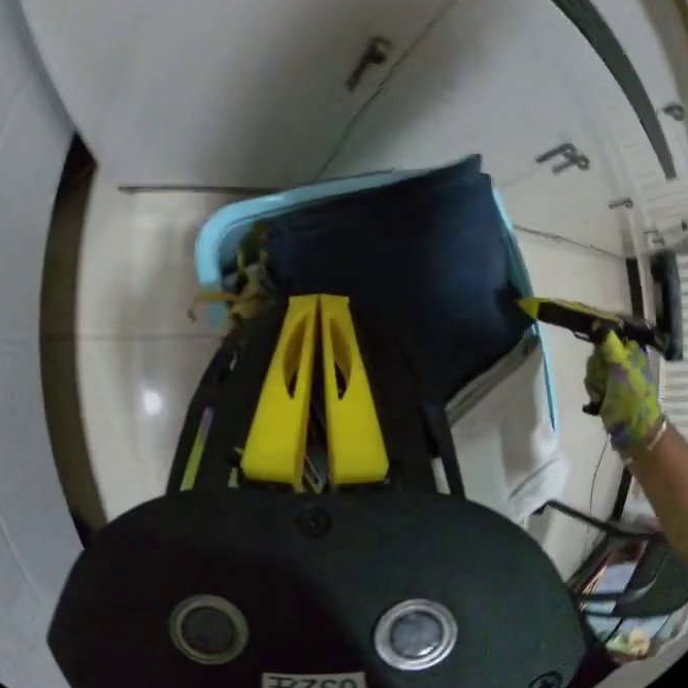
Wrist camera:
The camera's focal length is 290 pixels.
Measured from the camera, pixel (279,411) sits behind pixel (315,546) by 0.029m.
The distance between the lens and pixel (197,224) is 0.546m.
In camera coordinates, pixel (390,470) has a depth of 0.069m.
